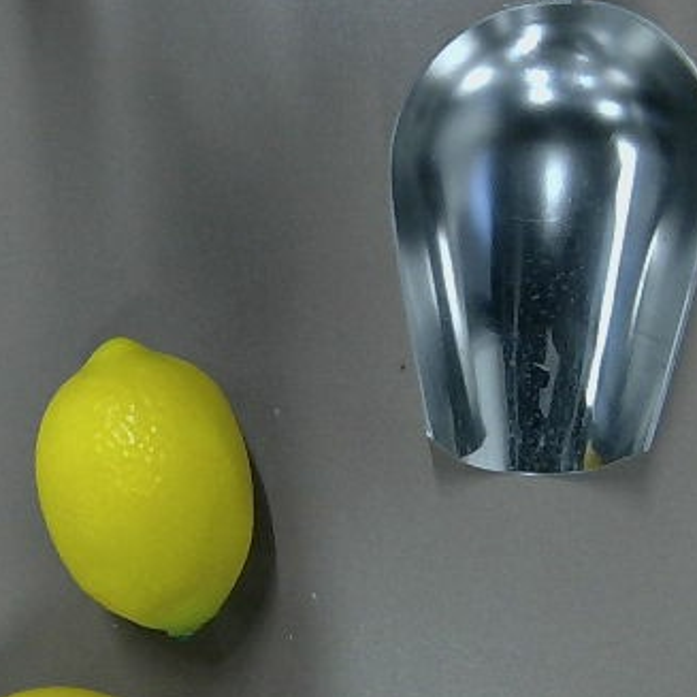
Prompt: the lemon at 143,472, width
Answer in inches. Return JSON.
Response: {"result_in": 2.7}

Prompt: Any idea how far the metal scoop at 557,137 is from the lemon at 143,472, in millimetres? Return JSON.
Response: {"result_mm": 156}

